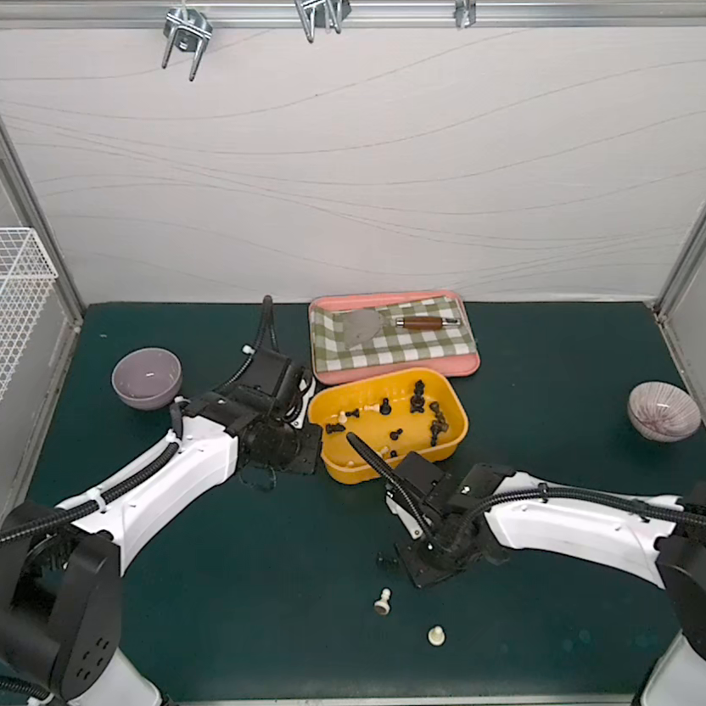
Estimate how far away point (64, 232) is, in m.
1.121
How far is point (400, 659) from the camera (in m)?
0.847
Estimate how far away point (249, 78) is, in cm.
90.7
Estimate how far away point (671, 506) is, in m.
0.508
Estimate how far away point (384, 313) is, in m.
1.214
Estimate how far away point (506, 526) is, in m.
0.608
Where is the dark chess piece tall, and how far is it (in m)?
(439, 423), 1.051 m
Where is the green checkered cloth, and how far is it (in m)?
(388, 345), 1.170 m
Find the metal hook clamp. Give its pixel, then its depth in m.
(465, 9), 0.791 m
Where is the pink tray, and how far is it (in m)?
(351, 338), 1.176 m
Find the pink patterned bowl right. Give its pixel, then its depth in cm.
(658, 411), 106.0 cm
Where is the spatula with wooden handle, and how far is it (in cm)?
(359, 325), 119.2 cm
